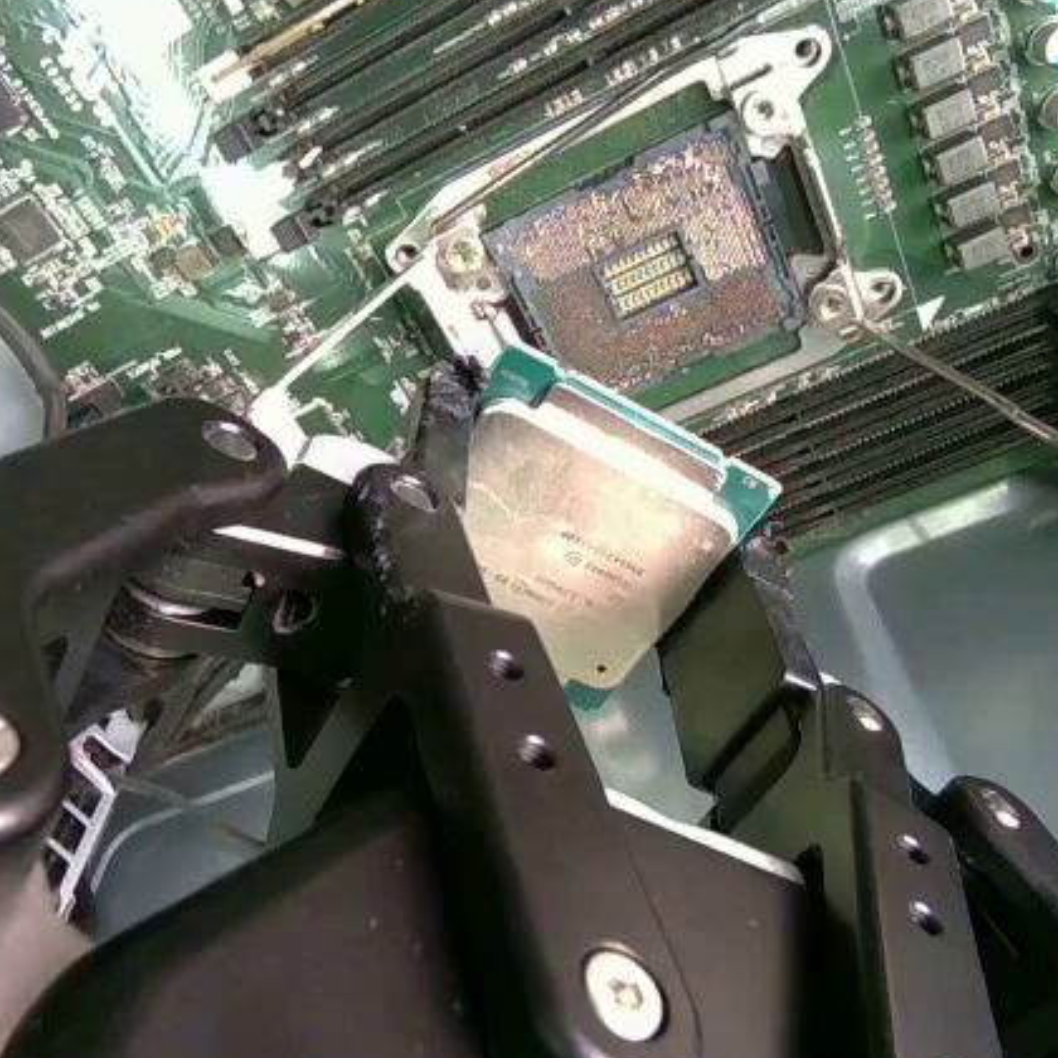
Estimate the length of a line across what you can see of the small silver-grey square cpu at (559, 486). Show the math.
Actual size ≈ 4.4 cm
Opposite edges: (474, 411), (690, 601)
Size in the image = sqrt((690 - 474)^2 + (601 - 411)^2) = 288 px
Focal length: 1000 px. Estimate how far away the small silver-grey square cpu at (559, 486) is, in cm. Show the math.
Distance = focal length * actual size / size in the image = 1000 * 4.4 / 288 = 15.3 cm
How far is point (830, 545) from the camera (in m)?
0.270
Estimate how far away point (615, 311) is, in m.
0.231
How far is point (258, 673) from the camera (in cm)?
32.0
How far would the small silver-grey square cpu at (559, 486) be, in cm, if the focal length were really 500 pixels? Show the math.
Distance = focal length * actual size / size in the image = 500 * 4.4 / 288 = 7.6 cm
